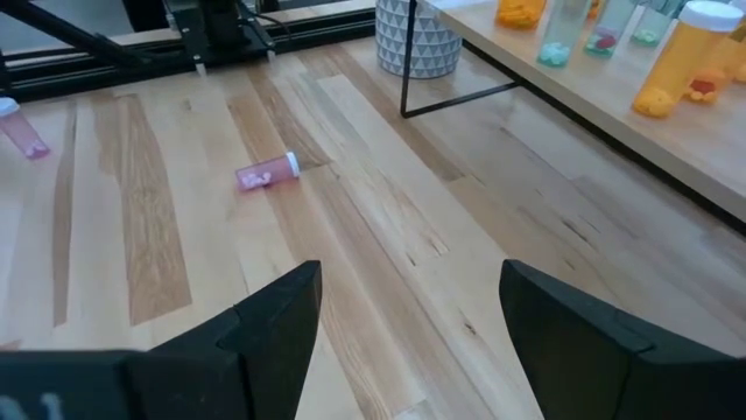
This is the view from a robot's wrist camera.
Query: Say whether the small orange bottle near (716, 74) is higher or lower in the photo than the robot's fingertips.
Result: Higher.
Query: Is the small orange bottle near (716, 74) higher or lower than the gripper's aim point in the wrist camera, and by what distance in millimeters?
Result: Up 54 millimeters.
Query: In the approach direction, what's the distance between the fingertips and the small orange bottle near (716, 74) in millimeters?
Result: 161 millimeters.
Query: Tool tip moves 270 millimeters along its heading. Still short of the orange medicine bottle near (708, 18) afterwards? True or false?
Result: False.
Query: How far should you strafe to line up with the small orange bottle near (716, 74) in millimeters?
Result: Right 206 millimeters.
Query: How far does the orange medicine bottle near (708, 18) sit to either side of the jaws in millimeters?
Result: Right 162 millimeters.
